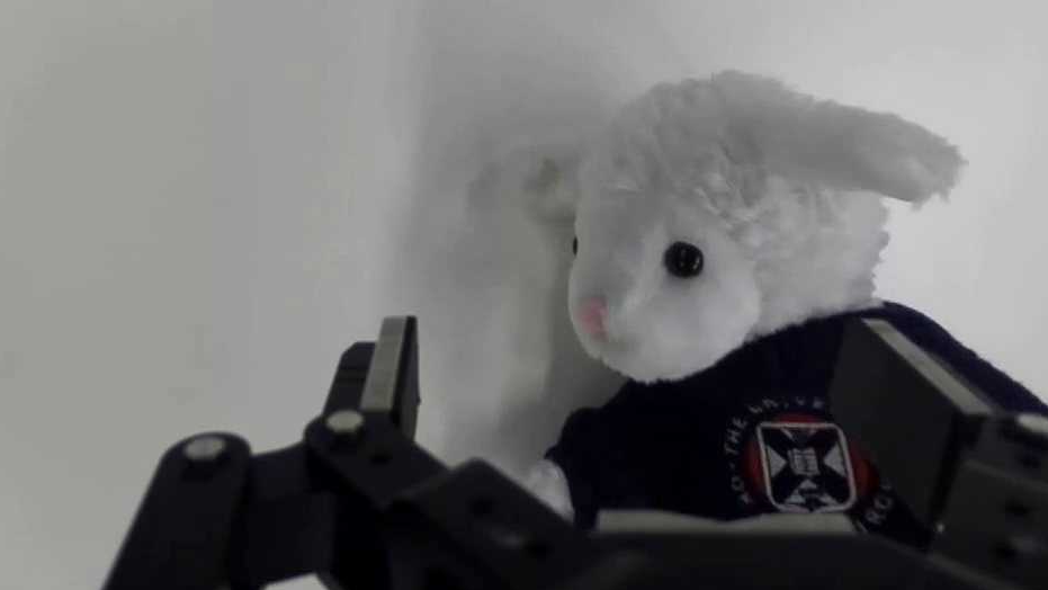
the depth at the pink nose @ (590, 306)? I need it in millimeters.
Somewhere near 257 mm.
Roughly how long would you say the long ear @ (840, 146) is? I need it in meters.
Around 0.07 m, longest side.
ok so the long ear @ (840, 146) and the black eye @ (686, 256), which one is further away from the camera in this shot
The black eye is further away.
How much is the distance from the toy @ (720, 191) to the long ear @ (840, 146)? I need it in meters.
Around 0.04 m, point to point.
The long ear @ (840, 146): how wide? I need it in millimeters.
About 24 mm, judging by the image.
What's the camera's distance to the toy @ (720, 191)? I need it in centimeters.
Depth: 24 cm.
